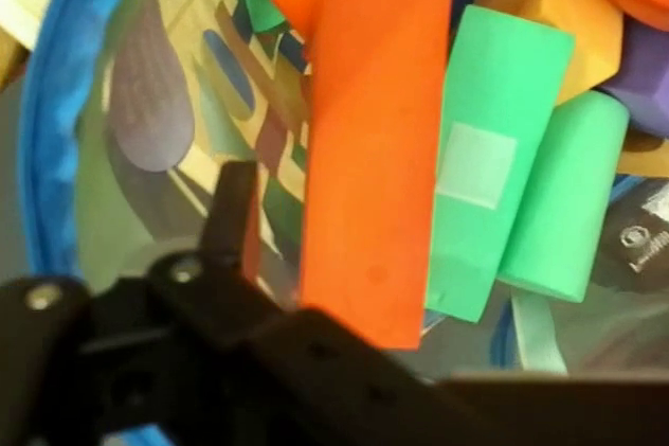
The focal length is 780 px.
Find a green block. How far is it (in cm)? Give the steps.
Position in the image: (511, 53)
Endpoints: (432, 309), (521, 19)
Apparent span = sqrt((521 - 432)**2 + (309 - 19)**2) = 303 px
Physical span ~ 10.5 cm
Distance from the camera = focal length * physical span / apparent span = 780 * 10.5 / 303 = 27.0 cm
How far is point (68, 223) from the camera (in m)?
0.17
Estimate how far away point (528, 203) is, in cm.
27.6
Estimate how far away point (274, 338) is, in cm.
9.1
